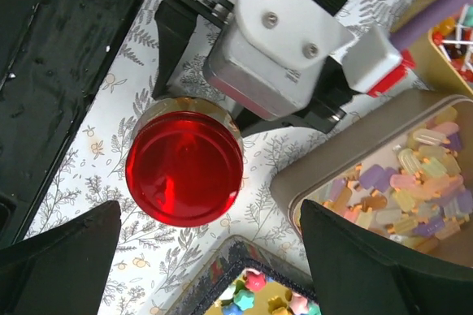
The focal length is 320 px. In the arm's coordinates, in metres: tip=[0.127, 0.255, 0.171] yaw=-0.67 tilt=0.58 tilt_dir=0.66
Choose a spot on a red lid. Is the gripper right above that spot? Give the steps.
Red lid: pixel (184, 165)
Going straight down, the gripper lands at: (203, 188)
Offset right in the image ≈ -0.010 m
Offset up in the image ≈ 0.013 m
Image right, in the arm's axes = (cos(yaw), sin(yaw)) = (cos(-0.67), sin(-0.67)) = (0.784, -0.621)
Image up, in the arm's axes = (-sin(yaw), cos(yaw)) = (0.621, 0.784)
Move = offset right × image right + offset up × image up = -0.010 × (0.784, -0.621) + 0.013 × (0.621, 0.784) = (0.000, 0.016) m
Goal = tip + move = (0.127, 0.255) + (0.000, 0.016) = (0.127, 0.271) m
Distance to move = √(0.000² + 0.016²) = 0.016 m
Lined up (within 0.02 m)? 0.016 < 0.02, so yes
